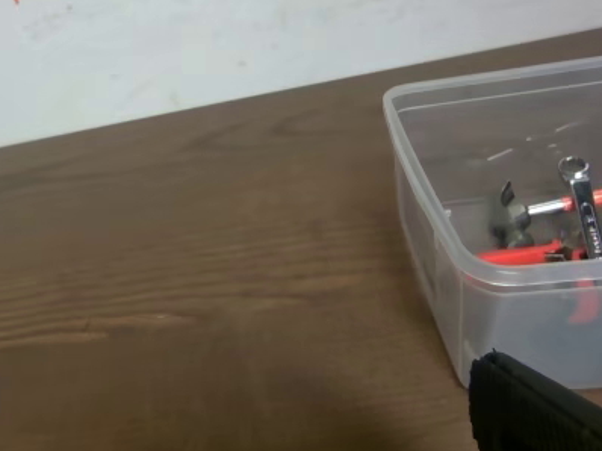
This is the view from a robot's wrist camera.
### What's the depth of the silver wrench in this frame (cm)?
32.3

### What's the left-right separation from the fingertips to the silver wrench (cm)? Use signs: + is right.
22.5

